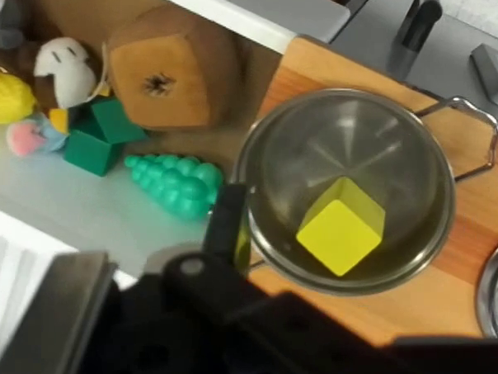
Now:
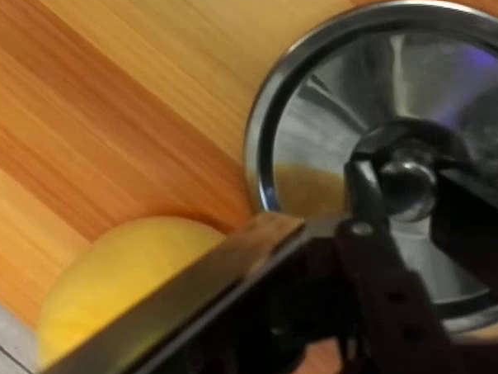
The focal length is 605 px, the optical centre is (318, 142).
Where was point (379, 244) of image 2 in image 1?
on the gripper
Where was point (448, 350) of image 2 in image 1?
on the gripper
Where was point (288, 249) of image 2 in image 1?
on the gripper
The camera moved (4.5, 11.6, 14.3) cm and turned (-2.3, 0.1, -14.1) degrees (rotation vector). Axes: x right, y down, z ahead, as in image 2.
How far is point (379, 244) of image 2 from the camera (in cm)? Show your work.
In image 1: it moves with the camera, so can't triangulate
Estimated depth ≈ 11.5 cm
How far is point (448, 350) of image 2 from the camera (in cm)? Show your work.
In image 1: it moves with the camera, so can't triangulate
Estimated depth ≈ 8.1 cm
